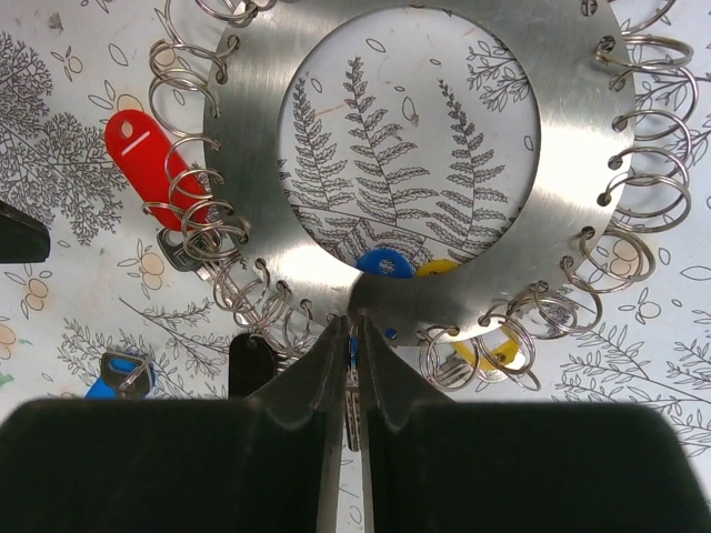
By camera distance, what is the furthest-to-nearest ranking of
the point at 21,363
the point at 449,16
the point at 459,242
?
the point at 21,363
the point at 459,242
the point at 449,16

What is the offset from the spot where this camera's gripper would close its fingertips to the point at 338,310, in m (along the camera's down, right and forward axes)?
(-0.004, -0.005, 0.020)

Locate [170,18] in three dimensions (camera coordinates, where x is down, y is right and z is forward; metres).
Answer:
(-0.085, -0.063, 0.146)

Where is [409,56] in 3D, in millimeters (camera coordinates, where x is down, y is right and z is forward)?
(-68, 17, 137)

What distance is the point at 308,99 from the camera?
0.15m

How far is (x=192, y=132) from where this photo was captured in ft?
0.52

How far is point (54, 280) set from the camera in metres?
0.19

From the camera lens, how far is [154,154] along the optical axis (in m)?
0.16

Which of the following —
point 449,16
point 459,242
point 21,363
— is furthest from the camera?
point 21,363

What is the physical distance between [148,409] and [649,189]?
156mm

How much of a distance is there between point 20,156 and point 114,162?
0.139 feet

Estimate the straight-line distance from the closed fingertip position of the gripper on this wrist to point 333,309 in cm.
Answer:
2.2

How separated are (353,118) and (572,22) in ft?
0.23

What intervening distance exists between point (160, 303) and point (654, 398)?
7.82 inches

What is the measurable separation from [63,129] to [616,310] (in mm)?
215

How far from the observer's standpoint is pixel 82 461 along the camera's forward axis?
0.102 feet

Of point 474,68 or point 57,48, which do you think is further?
point 57,48

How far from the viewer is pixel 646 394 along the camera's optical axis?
0.16m

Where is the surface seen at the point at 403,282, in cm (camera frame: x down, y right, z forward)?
(0.4, 1.7, 15.7)

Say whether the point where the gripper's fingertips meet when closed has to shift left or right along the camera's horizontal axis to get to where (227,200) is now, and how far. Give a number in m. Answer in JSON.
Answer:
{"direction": "left", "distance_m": 0.046}

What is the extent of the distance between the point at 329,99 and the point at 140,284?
11.0cm

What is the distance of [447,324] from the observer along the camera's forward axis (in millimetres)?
162

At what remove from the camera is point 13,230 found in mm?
118

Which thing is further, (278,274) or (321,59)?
(278,274)

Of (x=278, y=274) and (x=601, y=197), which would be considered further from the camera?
(x=278, y=274)

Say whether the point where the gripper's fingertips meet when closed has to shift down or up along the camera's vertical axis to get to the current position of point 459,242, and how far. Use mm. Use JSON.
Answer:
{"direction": "up", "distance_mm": 29}

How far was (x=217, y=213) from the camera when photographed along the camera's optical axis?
0.17 metres
